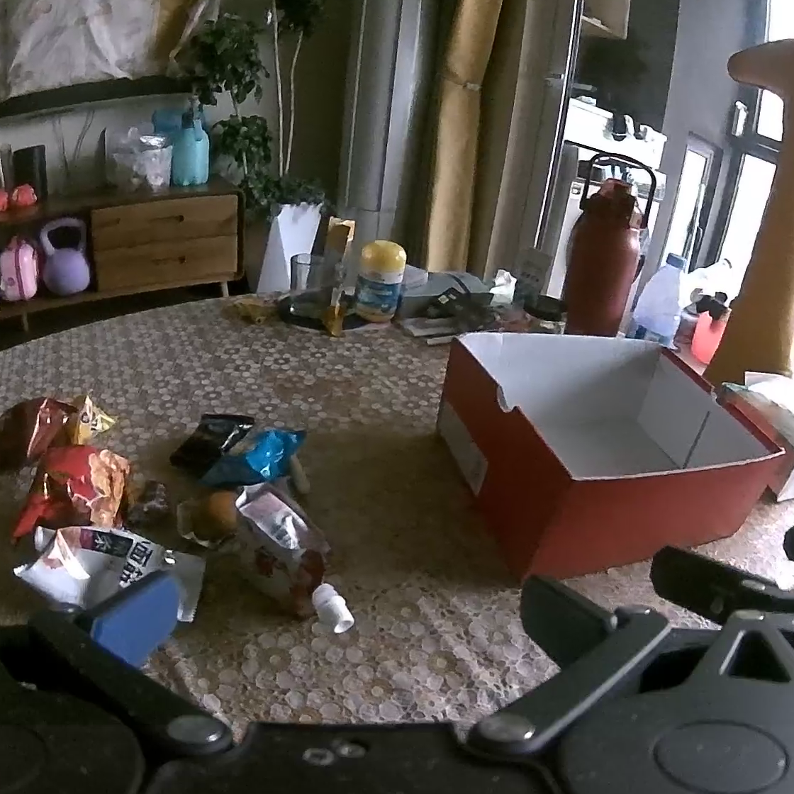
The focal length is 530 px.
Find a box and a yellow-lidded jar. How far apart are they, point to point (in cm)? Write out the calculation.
Box: pixel (594, 452), depth: about 51.8 cm
Yellow-lidded jar: pixel (381, 260), depth: about 66.7 cm
Offset across the image: about 33.4 cm
Depth offset = 66.7 - 51.8 = 14.9 cm
Straight-line distance = sqrt(offset across the image^2 + depth offset^2) = sqrt(33.4^2 + 14.9^2) = 36.6 cm
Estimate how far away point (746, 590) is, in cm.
11.4
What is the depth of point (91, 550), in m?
0.319
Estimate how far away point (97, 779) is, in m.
0.047
